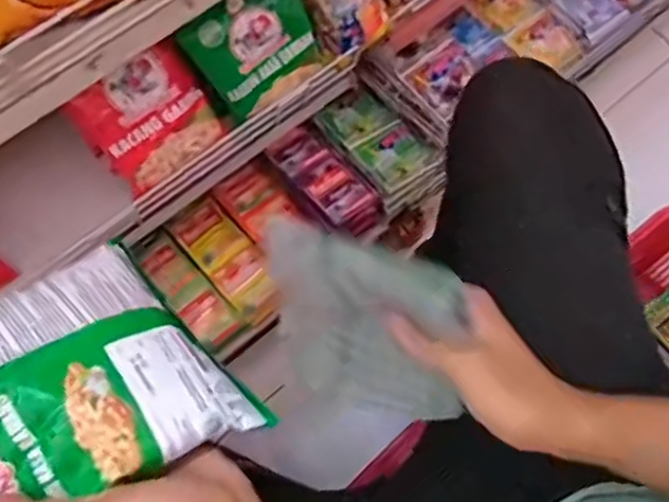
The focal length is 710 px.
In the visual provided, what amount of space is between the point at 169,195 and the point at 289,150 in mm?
236

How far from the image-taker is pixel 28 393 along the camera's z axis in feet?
1.145

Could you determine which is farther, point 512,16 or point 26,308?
point 512,16

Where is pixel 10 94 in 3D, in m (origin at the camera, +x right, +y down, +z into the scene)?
(-0.221, -0.106, 0.490)

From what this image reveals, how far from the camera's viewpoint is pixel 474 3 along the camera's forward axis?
1.033 m

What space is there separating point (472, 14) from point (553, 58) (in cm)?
13.4

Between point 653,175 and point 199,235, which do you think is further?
point 653,175

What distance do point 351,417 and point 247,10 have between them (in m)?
0.410

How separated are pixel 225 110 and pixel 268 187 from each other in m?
0.238

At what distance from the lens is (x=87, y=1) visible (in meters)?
0.486

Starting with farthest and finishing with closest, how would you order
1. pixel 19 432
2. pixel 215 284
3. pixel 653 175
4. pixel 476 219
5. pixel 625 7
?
pixel 653 175 → pixel 625 7 → pixel 215 284 → pixel 476 219 → pixel 19 432

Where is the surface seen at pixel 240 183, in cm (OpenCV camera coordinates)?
(-12.7, -9.1, 96.6)

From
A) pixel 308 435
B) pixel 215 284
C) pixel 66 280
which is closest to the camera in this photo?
pixel 66 280

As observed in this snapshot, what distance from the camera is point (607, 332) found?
2.047 feet

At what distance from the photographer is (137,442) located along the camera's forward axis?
0.351m

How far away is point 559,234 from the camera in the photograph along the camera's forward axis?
627 mm

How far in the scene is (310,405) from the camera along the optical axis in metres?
0.444

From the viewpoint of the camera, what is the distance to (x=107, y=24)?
0.507 meters

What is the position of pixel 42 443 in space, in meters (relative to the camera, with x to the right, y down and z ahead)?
(-0.140, 0.093, 0.346)

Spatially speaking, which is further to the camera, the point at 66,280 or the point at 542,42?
the point at 542,42

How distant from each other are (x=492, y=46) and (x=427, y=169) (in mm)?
250

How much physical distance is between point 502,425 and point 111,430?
198 mm

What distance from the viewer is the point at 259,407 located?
403 mm
